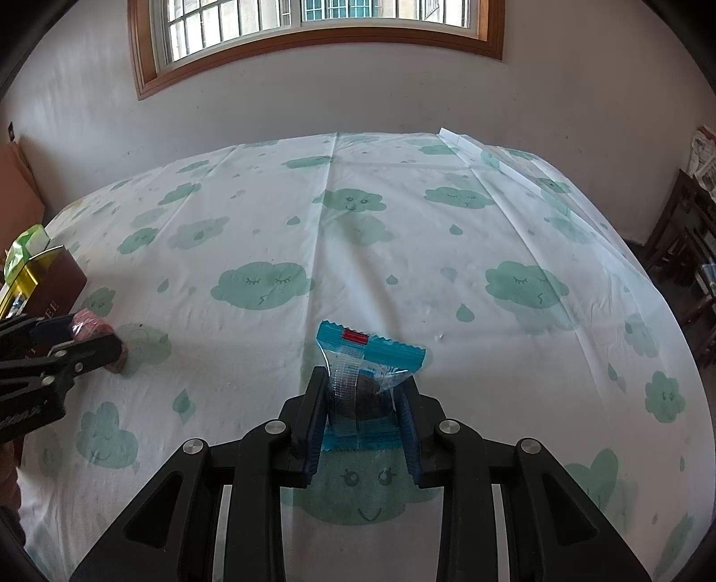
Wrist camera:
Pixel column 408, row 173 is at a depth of 28cm.
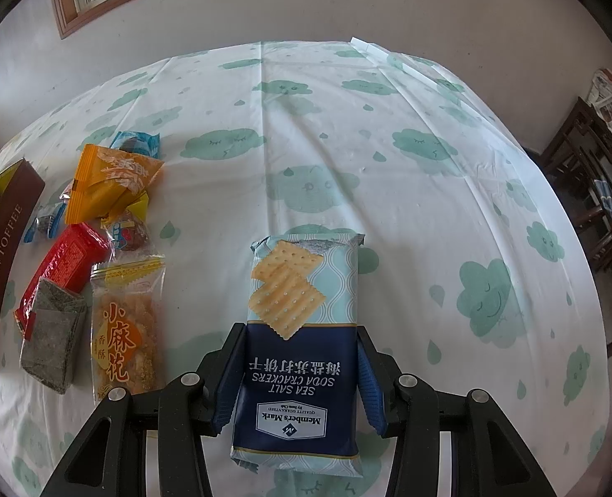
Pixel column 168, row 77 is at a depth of 29cm.
